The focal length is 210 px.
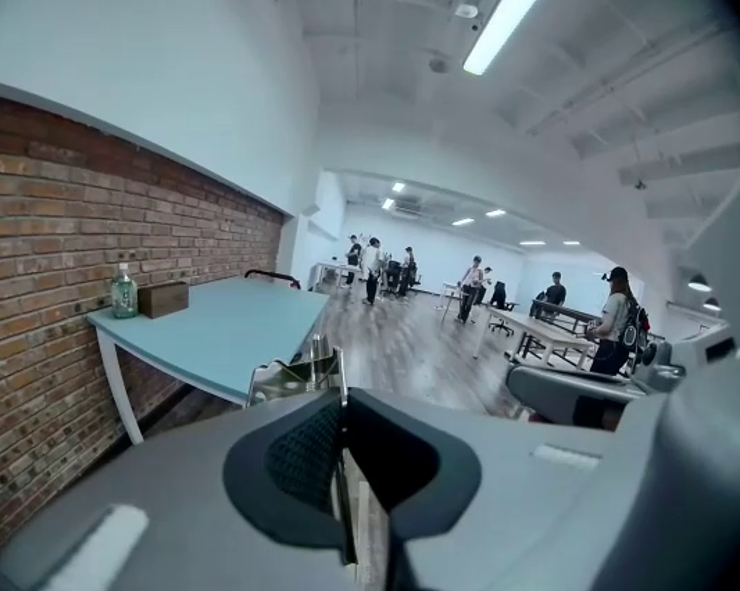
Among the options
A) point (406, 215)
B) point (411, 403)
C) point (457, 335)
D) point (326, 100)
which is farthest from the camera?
point (406, 215)

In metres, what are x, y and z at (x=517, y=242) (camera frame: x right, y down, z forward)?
(4.124, -1.421, 5.204)

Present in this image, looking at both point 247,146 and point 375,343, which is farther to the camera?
point 375,343

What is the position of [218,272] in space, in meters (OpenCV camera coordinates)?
(-1.053, -0.153, 1.229)

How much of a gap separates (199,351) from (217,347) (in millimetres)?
60

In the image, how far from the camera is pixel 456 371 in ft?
7.84

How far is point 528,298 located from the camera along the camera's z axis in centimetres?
509.4

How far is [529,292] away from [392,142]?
206.98 inches

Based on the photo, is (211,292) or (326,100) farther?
(326,100)

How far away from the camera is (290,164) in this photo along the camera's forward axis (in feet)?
5.71

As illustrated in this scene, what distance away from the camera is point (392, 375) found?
2055mm

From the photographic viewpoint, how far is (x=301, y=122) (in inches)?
66.99

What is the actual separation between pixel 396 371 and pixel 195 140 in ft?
7.84

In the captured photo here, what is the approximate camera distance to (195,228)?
0.91m

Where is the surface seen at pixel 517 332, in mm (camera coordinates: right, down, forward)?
(3528, 899, 4561)

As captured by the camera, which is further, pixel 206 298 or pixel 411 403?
pixel 206 298

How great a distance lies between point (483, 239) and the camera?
532.1cm

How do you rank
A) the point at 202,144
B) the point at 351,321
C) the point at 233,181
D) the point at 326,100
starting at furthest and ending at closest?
the point at 351,321
the point at 326,100
the point at 233,181
the point at 202,144

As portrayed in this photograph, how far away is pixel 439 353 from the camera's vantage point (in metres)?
2.85

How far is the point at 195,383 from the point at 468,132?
3.53 meters

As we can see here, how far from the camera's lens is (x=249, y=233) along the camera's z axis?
155.7 centimetres

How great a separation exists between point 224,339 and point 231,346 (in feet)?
0.19

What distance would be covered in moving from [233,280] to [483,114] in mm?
3672
